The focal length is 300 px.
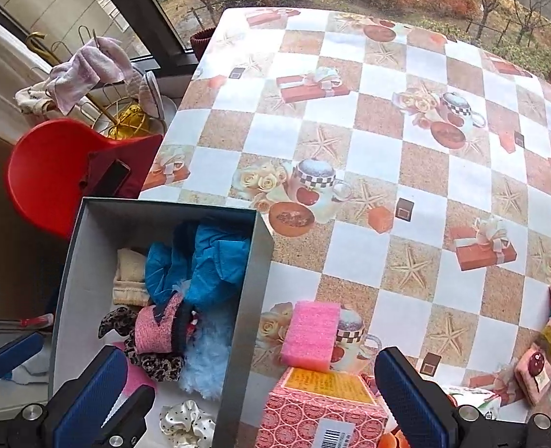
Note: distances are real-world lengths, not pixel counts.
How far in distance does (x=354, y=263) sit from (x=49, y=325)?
3.154 ft

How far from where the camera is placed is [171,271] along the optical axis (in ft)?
1.00

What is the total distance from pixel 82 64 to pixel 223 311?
2.529 feet

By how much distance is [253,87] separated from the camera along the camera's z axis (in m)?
0.41

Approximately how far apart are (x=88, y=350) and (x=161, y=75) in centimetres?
105.8

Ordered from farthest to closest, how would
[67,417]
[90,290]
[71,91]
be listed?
[71,91], [90,290], [67,417]

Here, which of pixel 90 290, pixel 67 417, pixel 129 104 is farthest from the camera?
pixel 129 104

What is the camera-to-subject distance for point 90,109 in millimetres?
984

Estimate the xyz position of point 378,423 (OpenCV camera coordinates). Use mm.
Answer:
(65, 116, 143)

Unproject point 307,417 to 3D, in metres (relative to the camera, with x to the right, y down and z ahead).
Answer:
(0.021, 0.113, 0.151)

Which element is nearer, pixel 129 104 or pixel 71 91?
pixel 71 91

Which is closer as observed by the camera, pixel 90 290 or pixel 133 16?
pixel 90 290

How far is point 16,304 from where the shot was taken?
2.376 feet

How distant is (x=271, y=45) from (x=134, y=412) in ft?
1.66

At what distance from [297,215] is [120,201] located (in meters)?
0.20

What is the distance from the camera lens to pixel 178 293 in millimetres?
294

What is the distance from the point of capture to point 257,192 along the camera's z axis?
0.36 metres

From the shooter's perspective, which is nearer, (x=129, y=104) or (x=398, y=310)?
(x=398, y=310)

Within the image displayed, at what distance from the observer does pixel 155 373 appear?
26.1 cm

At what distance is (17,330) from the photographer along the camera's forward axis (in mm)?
677

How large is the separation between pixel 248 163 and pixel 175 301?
19.2cm

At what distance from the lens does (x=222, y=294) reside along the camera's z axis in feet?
0.84

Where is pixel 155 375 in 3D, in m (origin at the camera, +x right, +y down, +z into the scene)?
(-0.122, 0.153, 0.261)
